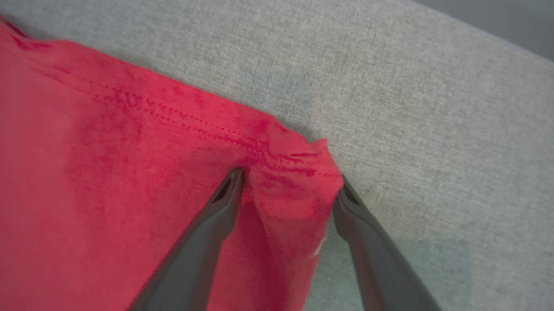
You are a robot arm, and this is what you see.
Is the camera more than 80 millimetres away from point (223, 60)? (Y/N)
Y
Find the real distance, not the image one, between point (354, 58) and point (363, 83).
14 millimetres
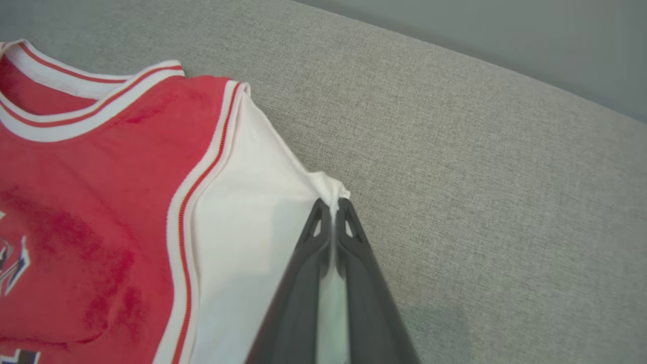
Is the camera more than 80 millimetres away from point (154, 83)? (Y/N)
Y
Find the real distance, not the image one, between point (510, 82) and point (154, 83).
260 millimetres
